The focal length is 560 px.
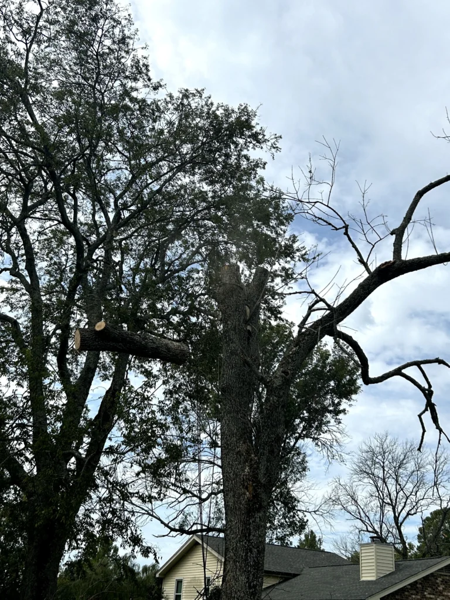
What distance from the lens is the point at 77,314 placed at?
11.7m

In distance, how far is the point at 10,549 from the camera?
10.4 meters

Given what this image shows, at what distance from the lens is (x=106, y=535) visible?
10156 mm

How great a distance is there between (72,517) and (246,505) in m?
4.08

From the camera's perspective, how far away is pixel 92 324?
1098cm

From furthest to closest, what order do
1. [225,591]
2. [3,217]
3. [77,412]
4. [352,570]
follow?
1. [352,570]
2. [3,217]
3. [77,412]
4. [225,591]

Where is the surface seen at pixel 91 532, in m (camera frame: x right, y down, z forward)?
(-2.39, 4.17, 10.02)

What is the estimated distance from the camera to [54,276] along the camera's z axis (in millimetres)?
13008

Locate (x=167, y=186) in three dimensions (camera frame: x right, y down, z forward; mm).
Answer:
(-1394, -2767, 13664)

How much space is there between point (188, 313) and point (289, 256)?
2681 mm

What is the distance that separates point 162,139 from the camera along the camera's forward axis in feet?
43.7

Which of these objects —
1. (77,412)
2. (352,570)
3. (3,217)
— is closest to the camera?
(77,412)

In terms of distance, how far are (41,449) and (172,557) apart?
13.3 metres

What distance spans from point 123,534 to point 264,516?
4.53m

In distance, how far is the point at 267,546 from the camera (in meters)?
20.6

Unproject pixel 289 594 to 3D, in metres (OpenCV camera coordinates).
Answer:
(1.94, 8.84, 16.81)

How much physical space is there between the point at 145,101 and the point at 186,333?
565cm

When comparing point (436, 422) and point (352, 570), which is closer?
point (436, 422)

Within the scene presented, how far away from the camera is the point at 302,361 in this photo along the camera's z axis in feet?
24.5

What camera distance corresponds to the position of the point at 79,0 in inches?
516

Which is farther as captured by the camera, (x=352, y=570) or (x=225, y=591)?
(x=352, y=570)

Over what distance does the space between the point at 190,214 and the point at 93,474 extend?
658 cm

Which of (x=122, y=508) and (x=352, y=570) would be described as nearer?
(x=122, y=508)
